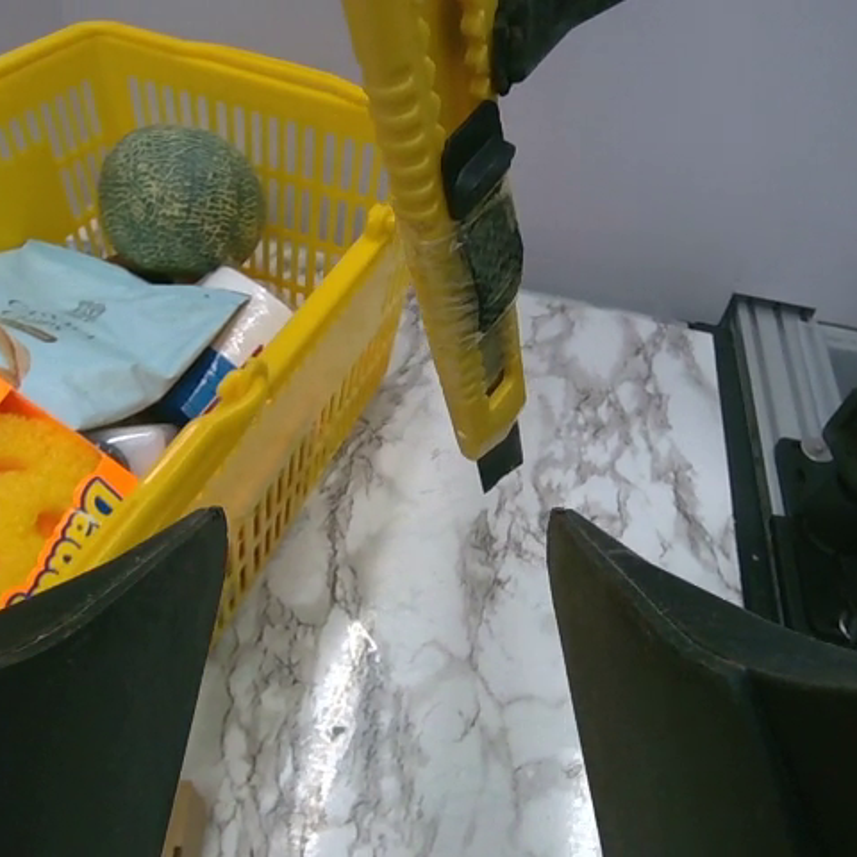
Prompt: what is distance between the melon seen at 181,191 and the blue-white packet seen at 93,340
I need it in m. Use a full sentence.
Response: Measured in 3D, the distance from the melon seen at 181,191 to the blue-white packet seen at 93,340 is 0.124 m.

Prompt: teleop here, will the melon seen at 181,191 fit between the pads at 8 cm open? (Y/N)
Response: N

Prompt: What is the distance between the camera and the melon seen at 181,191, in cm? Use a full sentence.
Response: Measured from the camera, the melon seen at 181,191 is 48.1 cm away.

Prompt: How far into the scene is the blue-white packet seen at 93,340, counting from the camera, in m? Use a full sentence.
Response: In this image, the depth of the blue-white packet seen at 93,340 is roughly 0.436 m.

